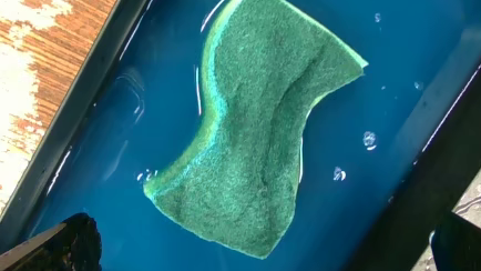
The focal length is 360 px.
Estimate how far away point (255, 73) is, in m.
0.157
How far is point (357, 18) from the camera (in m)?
0.190
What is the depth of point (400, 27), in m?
0.195
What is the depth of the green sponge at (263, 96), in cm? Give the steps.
Physical size ≈ 11.4 cm
Endpoints: (197, 235), (304, 13)
Size in the image = √((304 - 197)² + (235 - 13)²) = 246 px
Depth = focal length · physical size / size in the image = 360 · 11.4 / 246 = 16.7 cm
